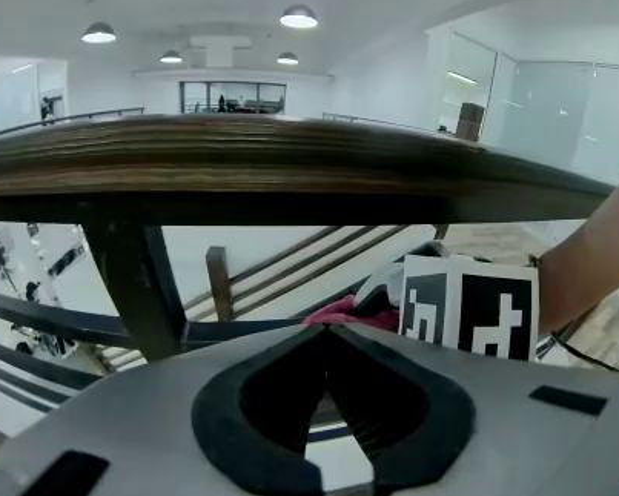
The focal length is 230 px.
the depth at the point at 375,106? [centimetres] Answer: approximately 359.2 centimetres
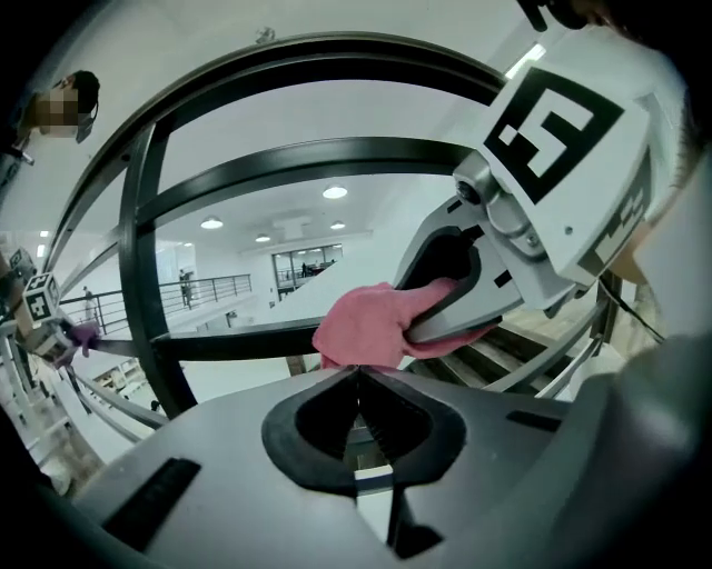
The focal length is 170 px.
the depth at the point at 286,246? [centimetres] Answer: approximately 770.7 centimetres
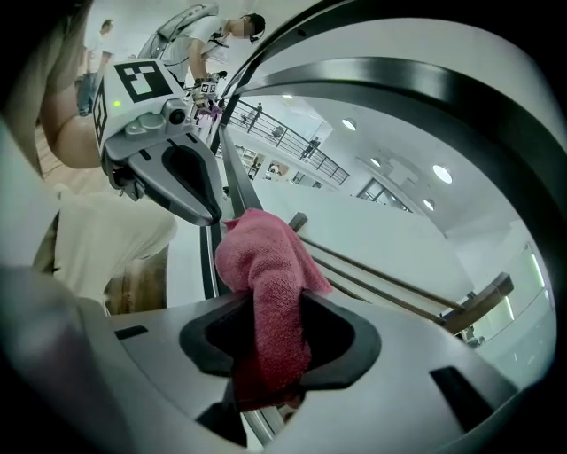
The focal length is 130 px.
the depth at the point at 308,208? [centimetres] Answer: approximately 210.6 centimetres
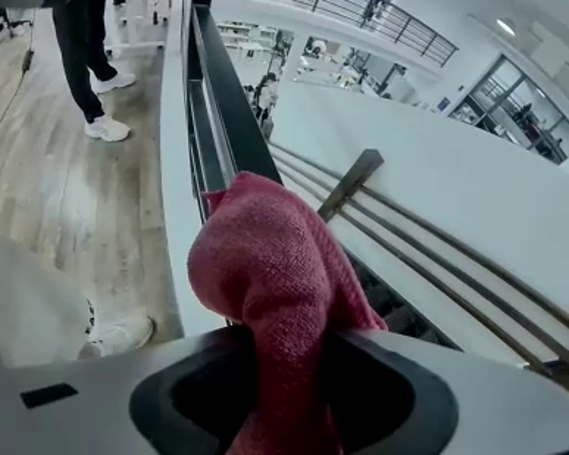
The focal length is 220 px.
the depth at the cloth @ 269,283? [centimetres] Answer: approximately 9.2 centimetres
